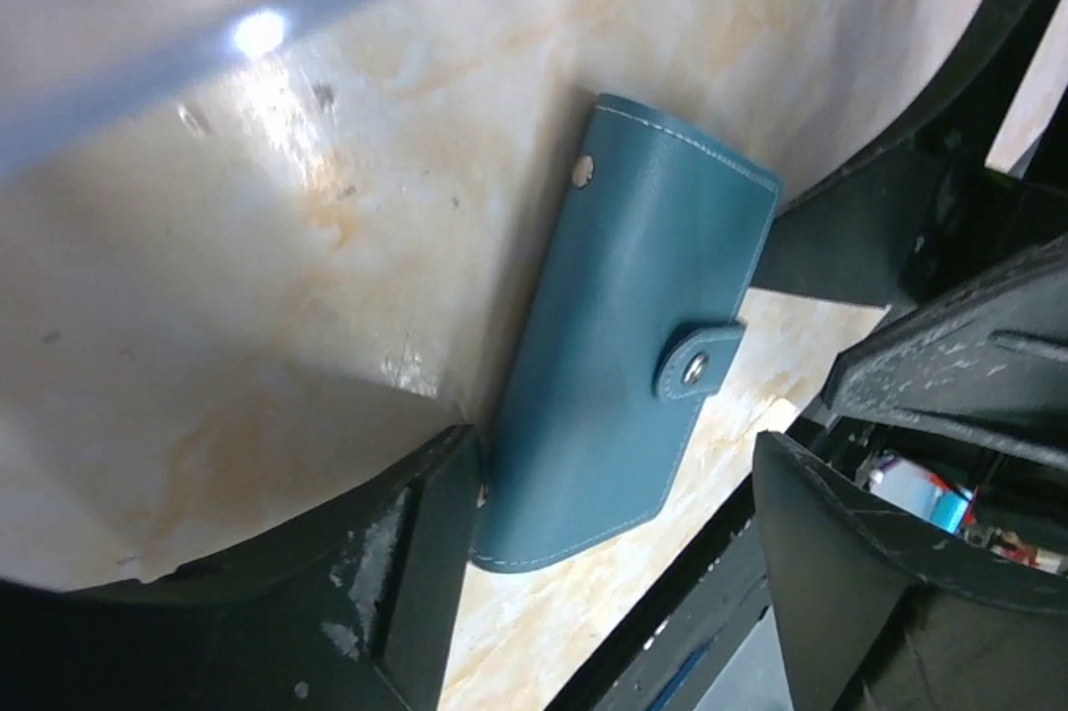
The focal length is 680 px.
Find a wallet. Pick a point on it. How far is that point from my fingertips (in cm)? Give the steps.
Where the fingertips would meet: at (610, 448), depth ≈ 14.9 cm
Wallet: at (634, 328), depth ≈ 15.2 cm
Forward = object depth - fingertip depth = 15.2 - 14.9 = 0.3 cm
Right of the fingertips ≈ 0.5 cm
Down from the fingertips ≈ -2.6 cm
Straight-line distance = sqrt(forward^2 + right^2 + down^2) = sqrt(0.3^2 + 0.5^2 + (-2.6)^2) = 2.7 cm
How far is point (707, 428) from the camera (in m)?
0.25
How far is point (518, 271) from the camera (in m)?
0.14
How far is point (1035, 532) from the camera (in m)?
0.35
